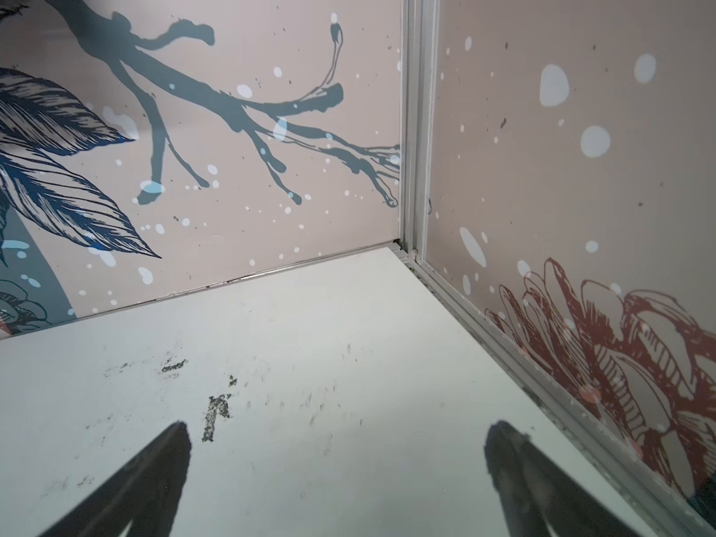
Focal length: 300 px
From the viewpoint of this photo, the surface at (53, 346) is 36.8cm away.
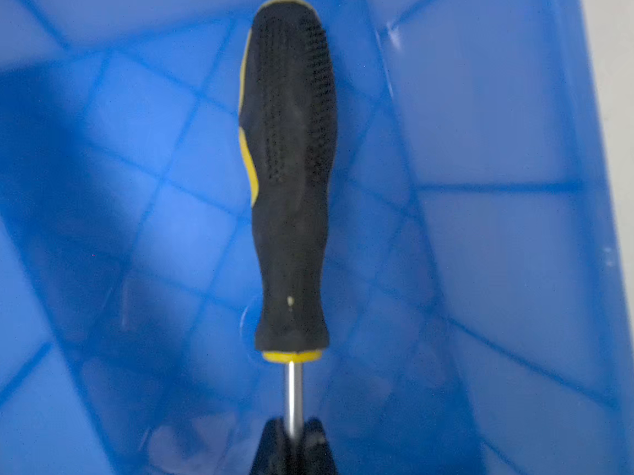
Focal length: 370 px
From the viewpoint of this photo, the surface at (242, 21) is 10.2cm away.
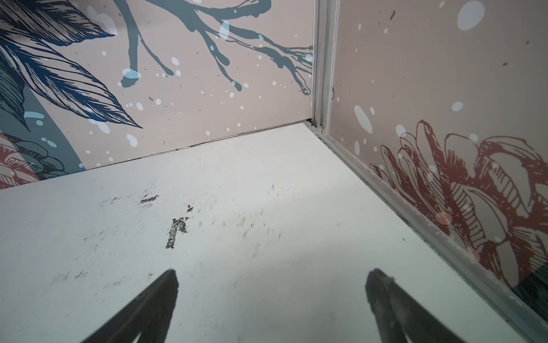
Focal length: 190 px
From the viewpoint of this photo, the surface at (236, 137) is 49.8cm away.
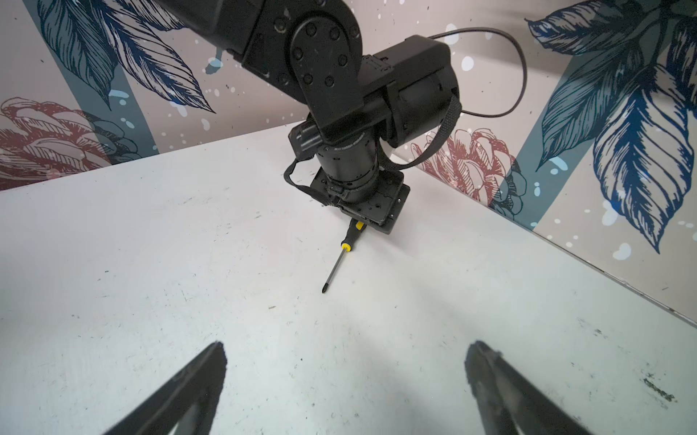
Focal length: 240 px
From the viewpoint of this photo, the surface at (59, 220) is 35.8cm away.
